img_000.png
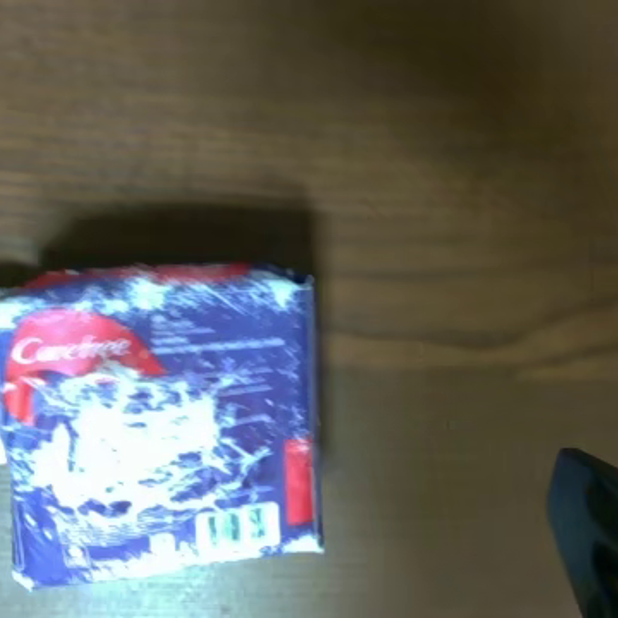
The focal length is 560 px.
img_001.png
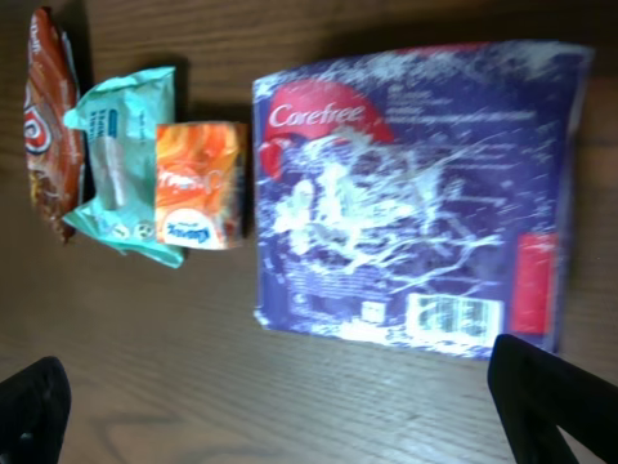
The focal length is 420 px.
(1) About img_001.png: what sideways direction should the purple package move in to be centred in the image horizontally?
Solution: left
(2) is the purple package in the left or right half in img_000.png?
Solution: left
